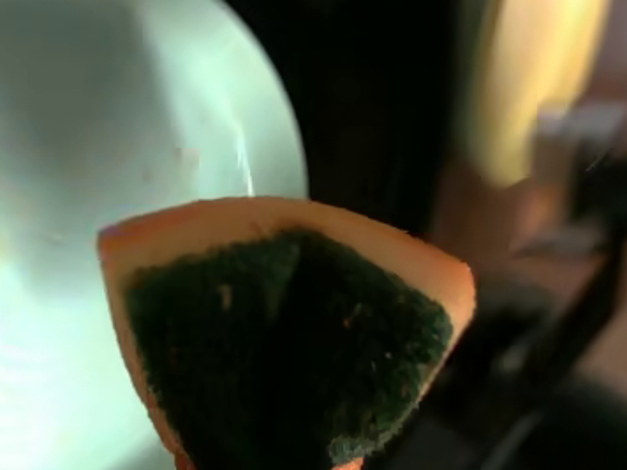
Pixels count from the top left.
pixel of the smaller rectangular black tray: not in this picture
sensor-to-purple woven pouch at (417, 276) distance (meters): can't see any purple woven pouch
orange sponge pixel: (282, 331)
